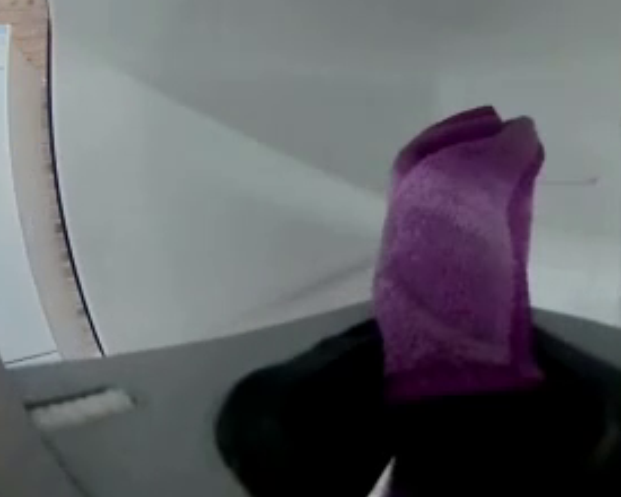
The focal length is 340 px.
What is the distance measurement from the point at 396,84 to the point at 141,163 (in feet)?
0.419

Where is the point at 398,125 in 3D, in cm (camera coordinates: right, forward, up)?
(4.7, 17.9, 6.8)

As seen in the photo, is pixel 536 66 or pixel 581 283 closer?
pixel 536 66

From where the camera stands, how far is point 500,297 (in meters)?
0.080

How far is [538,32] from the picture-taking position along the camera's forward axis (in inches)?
4.42

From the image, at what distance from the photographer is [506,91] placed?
0.149 metres

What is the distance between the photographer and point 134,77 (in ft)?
0.362

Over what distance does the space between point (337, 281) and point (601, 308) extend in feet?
0.489

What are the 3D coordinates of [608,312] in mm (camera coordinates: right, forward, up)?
(158, 149, -50)

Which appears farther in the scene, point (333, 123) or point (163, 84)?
point (333, 123)

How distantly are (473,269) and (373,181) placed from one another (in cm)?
10.8

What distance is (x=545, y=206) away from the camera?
0.519 feet

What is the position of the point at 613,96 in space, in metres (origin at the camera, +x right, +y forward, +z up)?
(0.141, 0.107, 0.066)

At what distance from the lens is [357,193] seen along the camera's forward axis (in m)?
0.179

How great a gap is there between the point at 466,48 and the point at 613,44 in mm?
78

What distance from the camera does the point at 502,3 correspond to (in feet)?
0.361

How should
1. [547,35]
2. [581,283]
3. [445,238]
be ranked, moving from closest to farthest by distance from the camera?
[445,238]
[547,35]
[581,283]

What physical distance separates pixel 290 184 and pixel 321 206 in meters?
0.021

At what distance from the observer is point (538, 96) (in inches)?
5.40

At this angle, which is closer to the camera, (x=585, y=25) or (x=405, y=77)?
(x=585, y=25)

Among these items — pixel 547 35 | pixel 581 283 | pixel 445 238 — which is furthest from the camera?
pixel 581 283

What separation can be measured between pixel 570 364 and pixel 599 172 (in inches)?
4.81

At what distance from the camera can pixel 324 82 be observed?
0.484 feet
